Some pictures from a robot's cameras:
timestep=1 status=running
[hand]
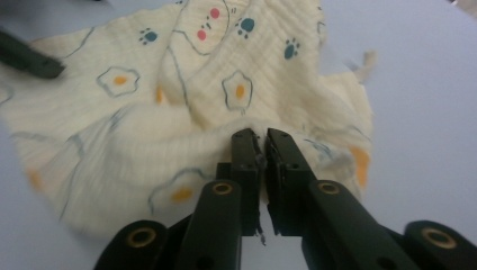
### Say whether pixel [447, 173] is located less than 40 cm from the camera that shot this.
yes

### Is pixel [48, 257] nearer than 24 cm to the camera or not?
yes

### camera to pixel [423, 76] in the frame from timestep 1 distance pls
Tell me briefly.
Roughly 23.9 cm.

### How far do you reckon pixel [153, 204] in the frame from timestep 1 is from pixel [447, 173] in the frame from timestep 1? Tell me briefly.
approx 22.7 cm

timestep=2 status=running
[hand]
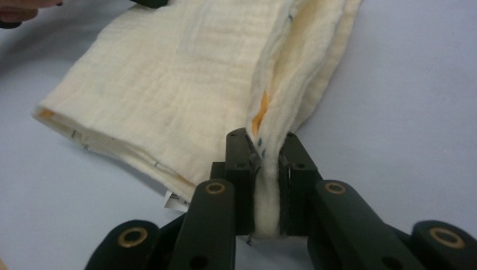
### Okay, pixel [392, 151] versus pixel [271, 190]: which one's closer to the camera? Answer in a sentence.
Pixel [271, 190] is nearer.

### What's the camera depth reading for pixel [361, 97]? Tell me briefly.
Approximately 11.8 cm.

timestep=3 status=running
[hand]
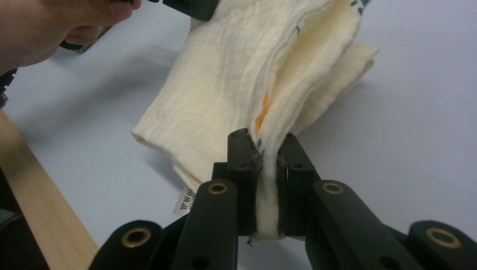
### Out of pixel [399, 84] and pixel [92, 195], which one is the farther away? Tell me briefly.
Pixel [92, 195].

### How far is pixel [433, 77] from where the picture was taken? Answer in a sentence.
It's 16.2 cm away.

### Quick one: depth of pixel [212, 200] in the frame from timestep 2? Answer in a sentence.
Pixel [212, 200] in the frame from timestep 2 sits about 6.5 cm away.

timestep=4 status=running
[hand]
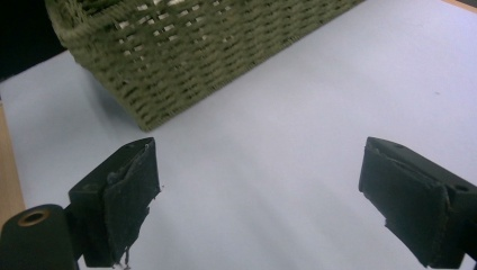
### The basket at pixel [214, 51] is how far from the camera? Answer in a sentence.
I'd say 22.7 cm.

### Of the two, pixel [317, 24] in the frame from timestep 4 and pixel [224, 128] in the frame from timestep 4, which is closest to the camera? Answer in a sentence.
Pixel [224, 128] in the frame from timestep 4 sits closer.

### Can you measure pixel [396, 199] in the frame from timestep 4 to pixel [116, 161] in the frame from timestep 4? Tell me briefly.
Best guess: 8.7 cm.

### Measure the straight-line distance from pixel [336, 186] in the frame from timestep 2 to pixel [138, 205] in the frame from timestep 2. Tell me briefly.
10.3 cm or so.

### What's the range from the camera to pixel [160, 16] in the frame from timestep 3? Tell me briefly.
Close to 32.8 cm.

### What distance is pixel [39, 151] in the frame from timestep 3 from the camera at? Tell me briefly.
Looks like 26.9 cm.

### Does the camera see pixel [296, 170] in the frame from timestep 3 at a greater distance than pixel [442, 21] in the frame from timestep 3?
no

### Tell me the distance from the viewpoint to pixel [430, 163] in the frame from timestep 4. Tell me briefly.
Around 7.1 cm.

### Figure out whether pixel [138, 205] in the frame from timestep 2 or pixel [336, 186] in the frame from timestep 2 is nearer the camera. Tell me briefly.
Pixel [336, 186] in the frame from timestep 2, it seems.

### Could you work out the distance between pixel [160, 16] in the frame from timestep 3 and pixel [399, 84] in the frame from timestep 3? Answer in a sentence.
That's roughly 29.8 cm.

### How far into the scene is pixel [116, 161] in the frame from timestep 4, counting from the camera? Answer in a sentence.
The camera is 7.5 cm from pixel [116, 161] in the frame from timestep 4.

